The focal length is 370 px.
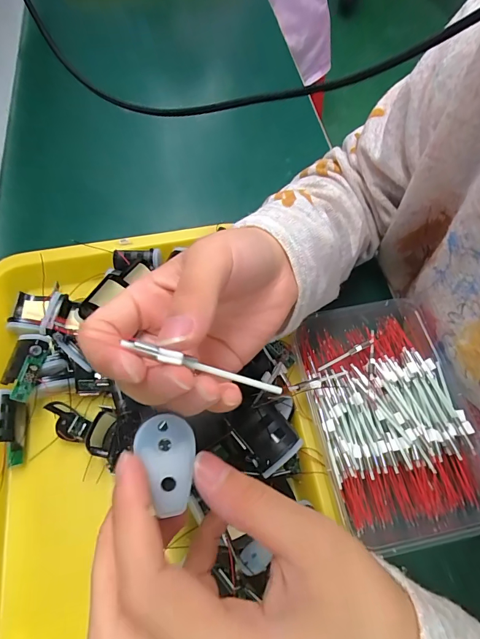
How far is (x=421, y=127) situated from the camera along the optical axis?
9.45 inches

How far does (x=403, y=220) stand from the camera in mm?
278

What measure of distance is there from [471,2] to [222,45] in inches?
28.48

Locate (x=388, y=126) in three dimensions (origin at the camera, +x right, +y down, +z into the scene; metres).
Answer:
(0.102, -0.133, 0.252)

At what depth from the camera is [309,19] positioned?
3.391ft

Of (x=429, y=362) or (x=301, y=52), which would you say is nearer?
(x=429, y=362)

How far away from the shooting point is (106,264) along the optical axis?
352 millimetres

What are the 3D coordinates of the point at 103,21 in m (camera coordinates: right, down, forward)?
(-0.269, -0.588, 0.719)

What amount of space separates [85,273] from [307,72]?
111.2 cm

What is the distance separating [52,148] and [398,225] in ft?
1.453

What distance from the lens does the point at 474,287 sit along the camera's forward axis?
9.24 inches

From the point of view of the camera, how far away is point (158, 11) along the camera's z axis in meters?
0.743

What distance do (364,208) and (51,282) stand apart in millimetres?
294

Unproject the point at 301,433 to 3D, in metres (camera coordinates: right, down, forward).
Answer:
(0.046, 0.086, 0.274)

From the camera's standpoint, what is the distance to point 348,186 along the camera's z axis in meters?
0.292

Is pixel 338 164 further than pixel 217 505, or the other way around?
pixel 338 164

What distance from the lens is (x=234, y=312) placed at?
0.608ft

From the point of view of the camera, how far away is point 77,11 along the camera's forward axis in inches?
28.26

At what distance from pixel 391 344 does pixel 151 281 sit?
0.219 meters

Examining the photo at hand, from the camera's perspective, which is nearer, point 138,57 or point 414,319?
point 414,319

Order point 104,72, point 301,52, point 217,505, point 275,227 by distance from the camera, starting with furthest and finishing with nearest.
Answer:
1. point 301,52
2. point 104,72
3. point 275,227
4. point 217,505

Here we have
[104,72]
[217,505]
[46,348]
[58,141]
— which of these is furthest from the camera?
[104,72]

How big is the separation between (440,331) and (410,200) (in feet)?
0.321
